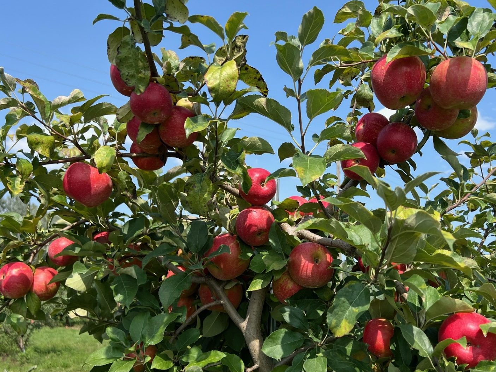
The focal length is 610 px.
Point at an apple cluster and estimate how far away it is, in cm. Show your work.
Pixel: (427, 102)
Edge pixels: (341, 162), (481, 64)
Size in pixels = sqrt((481 - 341)**2 + (162 - 64)**2) = 171 px
Real size ~ 23.3 cm
Depth = focal length * real size / size in pixels = 610 * 23.3 / 171 = 83.1 cm
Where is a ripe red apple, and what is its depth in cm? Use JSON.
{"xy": [473, 339], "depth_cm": 74.0}
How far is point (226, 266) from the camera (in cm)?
92.4
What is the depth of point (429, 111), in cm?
86.4
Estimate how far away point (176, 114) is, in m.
0.85
